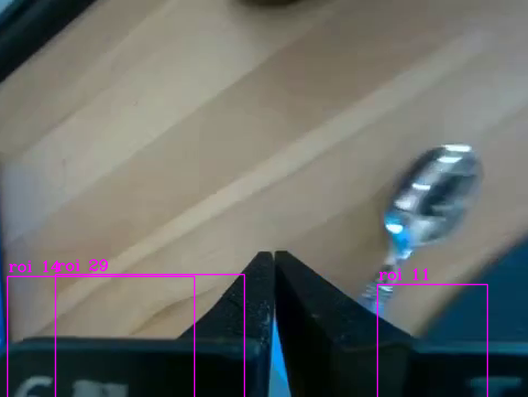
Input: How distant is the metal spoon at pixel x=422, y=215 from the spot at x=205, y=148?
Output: About 4.6 inches.
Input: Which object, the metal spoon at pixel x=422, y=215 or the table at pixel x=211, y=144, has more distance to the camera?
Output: Farther: the table
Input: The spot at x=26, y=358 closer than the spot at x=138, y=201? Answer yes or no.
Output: Yes
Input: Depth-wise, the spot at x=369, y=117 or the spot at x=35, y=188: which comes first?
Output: I'd say the spot at x=369, y=117.
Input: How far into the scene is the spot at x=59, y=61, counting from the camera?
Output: Around 8.7 inches.
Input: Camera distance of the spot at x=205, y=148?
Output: It's 8.0 inches away.
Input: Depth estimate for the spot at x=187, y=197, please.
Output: Roughly 8.1 inches.
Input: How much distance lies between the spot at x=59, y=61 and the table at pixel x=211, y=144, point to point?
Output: Roughly 4.7 inches.
